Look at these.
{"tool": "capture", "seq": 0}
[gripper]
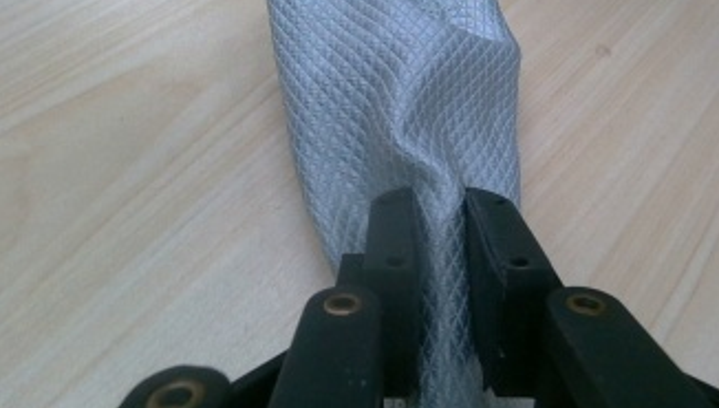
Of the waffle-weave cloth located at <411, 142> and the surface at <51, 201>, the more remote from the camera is the surface at <51, 201>.
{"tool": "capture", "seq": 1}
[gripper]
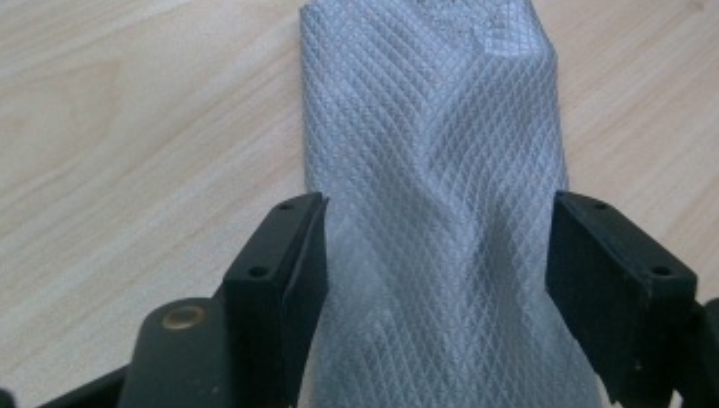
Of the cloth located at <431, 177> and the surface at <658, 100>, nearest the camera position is the cloth located at <431, 177>.
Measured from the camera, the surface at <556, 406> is nine centimetres away.
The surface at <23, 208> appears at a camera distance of thirteen centimetres.
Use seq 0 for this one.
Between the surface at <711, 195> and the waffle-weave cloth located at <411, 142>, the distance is thirteen centimetres.
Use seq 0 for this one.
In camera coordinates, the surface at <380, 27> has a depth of ten centimetres.
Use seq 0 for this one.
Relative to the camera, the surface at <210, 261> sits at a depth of fourteen centimetres.
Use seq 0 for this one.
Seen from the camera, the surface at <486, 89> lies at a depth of ten centimetres.
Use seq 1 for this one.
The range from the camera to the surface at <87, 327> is twelve centimetres.
